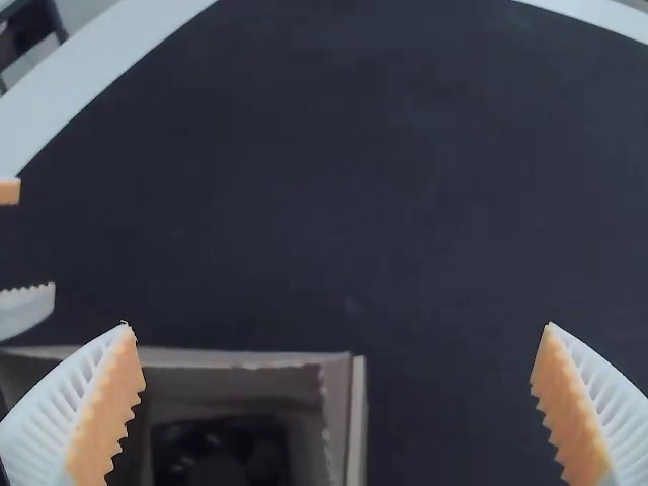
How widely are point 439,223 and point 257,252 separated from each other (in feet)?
0.554

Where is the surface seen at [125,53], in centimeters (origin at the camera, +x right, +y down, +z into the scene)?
(-33.1, -32.4, 78.4)

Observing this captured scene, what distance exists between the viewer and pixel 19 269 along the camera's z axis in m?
0.517

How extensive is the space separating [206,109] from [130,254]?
22.9 centimetres

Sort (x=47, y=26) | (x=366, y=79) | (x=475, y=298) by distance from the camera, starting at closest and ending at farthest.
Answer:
(x=475, y=298) < (x=366, y=79) < (x=47, y=26)

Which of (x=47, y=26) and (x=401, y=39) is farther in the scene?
(x=47, y=26)

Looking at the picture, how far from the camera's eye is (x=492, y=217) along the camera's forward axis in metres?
0.508

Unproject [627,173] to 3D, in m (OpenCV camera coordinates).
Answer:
(0.328, -0.091, 0.533)

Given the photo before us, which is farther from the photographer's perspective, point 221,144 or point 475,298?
point 221,144

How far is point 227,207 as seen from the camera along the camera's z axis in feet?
1.783

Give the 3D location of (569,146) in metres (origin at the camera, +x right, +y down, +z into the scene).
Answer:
(0.266, -0.122, 0.564)

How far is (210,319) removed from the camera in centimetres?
46.2

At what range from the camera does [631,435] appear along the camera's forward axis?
0.292 feet

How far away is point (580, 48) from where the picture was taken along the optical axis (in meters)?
0.701

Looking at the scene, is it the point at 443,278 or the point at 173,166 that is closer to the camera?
the point at 443,278

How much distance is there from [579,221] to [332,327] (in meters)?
0.263

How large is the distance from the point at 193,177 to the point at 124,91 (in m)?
0.249

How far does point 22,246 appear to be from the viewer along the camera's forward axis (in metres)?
0.538

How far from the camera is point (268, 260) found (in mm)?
496

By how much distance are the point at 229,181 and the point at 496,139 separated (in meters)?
0.291

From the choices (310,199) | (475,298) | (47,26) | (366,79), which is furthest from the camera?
(47,26)

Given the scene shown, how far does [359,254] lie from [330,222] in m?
0.047

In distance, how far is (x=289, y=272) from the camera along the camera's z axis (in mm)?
487
